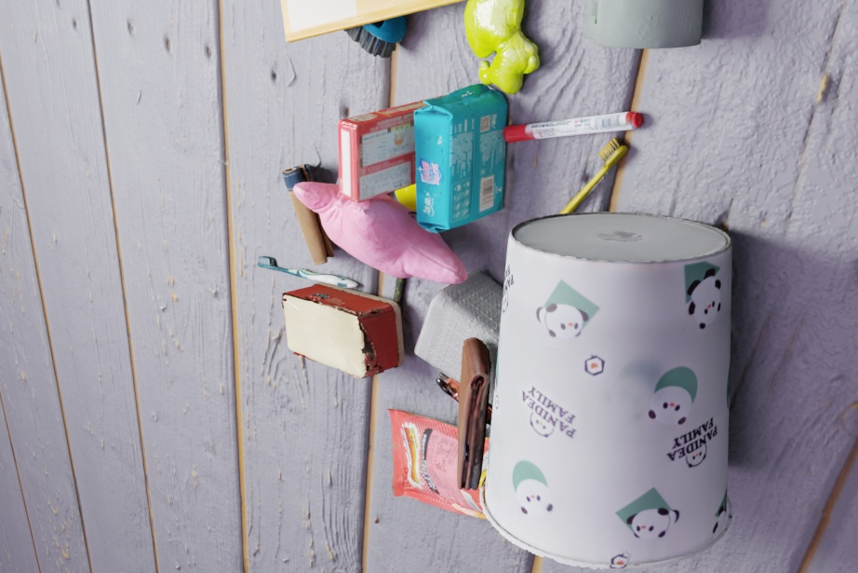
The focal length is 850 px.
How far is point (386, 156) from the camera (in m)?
0.821
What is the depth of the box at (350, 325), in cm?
104.7
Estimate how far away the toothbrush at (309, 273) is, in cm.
110.9
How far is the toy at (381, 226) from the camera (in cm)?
88.0
